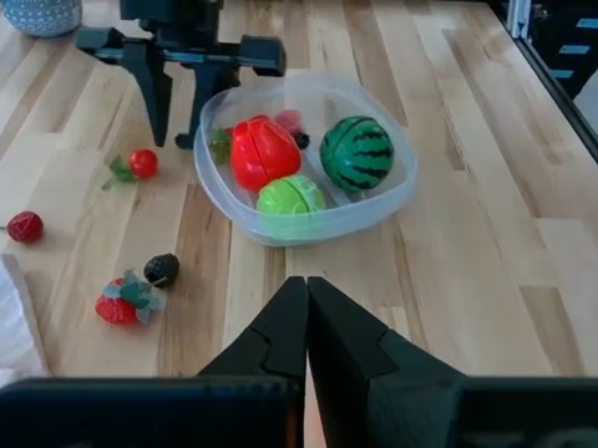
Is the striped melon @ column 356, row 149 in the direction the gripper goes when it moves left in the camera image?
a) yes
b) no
b)

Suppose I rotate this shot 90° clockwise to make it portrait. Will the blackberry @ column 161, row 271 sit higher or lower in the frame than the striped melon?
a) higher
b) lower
a)

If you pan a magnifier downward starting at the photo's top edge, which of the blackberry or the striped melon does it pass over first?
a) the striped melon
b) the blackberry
a)

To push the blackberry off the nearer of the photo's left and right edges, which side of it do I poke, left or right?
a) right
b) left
a)

